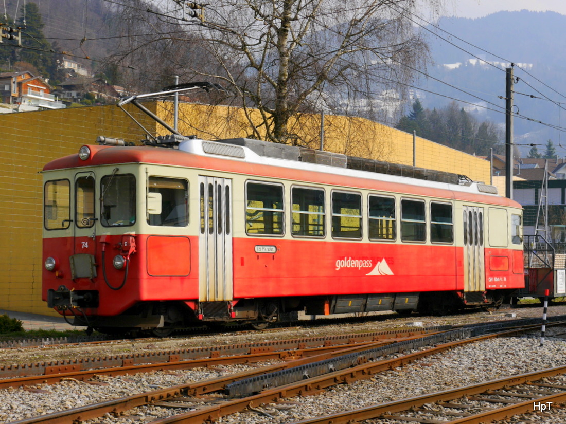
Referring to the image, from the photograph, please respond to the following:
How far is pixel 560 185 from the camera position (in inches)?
2901

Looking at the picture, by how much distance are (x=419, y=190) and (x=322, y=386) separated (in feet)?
29.8

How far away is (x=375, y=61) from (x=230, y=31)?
3816 mm

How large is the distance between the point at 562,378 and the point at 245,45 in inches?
464

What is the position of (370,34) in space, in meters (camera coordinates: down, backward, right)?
(-4.51, -18.73, 2.23)

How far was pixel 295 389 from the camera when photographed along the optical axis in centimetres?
726

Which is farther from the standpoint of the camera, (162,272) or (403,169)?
(403,169)

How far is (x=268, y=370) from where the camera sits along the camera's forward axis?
834 cm

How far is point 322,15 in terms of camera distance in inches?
712

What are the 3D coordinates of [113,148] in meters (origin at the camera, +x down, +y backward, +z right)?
(-0.98, -11.30, -2.59)

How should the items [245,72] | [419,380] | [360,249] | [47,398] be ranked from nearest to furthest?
[47,398] < [419,380] < [360,249] < [245,72]

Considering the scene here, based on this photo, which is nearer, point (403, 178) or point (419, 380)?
point (419, 380)

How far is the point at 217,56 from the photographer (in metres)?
17.7

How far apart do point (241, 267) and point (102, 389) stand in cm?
481

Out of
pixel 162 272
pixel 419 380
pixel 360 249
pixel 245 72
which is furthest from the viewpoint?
pixel 245 72

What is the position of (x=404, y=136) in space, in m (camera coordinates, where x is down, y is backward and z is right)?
(-2.77, -27.03, 4.46)

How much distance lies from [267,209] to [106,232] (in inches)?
111

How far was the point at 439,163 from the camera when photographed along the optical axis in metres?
29.0

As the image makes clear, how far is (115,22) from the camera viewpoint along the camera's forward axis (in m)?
18.5

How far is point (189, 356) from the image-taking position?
9.17 m

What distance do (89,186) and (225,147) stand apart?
224 cm

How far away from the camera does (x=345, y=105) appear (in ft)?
61.0
